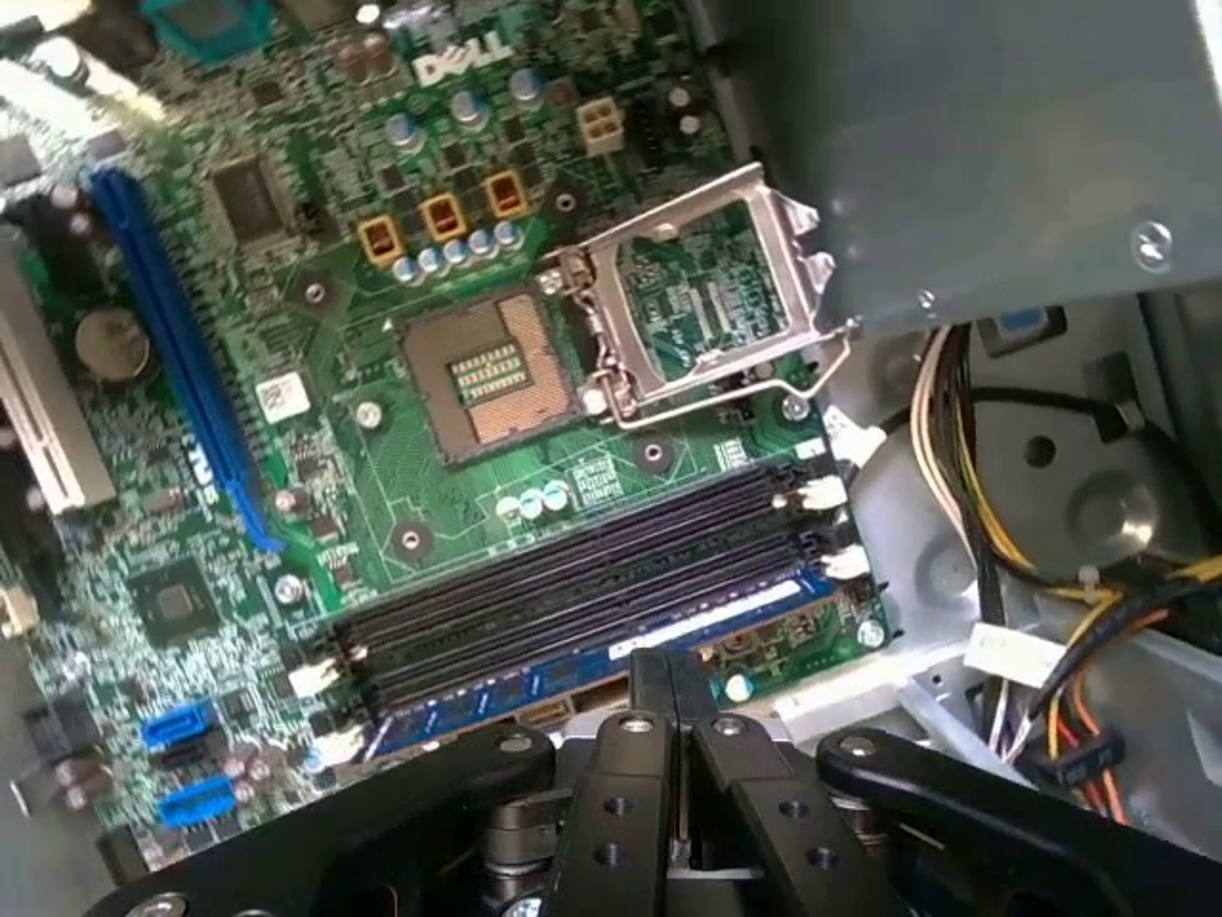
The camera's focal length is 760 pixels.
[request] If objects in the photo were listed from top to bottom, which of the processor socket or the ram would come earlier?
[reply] the processor socket
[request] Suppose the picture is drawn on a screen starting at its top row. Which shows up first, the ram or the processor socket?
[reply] the processor socket
